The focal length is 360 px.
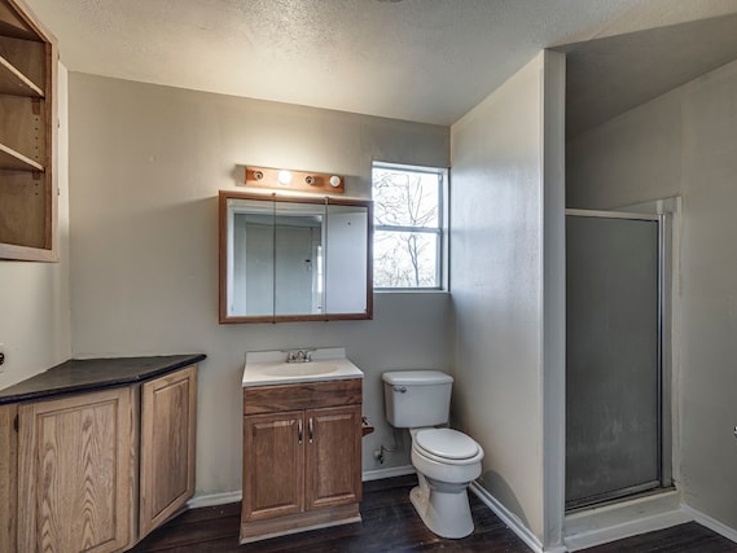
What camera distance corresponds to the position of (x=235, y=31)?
5.59 feet

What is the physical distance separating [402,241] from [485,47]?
133 centimetres

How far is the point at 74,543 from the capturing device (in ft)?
5.26

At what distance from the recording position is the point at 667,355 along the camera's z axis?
2241 millimetres

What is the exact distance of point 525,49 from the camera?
1.82m

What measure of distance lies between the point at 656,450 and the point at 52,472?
3.30m

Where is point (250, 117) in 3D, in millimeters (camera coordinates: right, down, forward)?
(-776, -1050, 2342)

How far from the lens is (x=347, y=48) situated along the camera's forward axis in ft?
5.96

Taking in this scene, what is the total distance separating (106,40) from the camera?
1786 mm

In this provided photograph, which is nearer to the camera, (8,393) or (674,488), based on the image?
(8,393)

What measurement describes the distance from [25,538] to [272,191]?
205 cm

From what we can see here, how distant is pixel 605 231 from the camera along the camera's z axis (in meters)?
2.20

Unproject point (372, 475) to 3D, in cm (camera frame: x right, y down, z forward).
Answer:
(3, 142, 253)

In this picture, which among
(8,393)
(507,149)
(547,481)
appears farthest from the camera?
(507,149)

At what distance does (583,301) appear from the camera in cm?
219

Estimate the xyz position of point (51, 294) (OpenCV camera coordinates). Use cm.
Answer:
(-168, 10, 189)

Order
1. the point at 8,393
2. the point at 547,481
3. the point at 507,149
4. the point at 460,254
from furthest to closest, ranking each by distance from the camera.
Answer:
the point at 460,254
the point at 507,149
the point at 547,481
the point at 8,393

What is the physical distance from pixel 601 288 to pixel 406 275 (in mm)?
1278

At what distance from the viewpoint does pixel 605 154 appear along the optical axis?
2.64m

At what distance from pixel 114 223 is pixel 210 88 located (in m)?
1.01

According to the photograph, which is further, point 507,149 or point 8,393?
point 507,149

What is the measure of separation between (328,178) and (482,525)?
7.70 ft

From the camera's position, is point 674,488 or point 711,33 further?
point 674,488
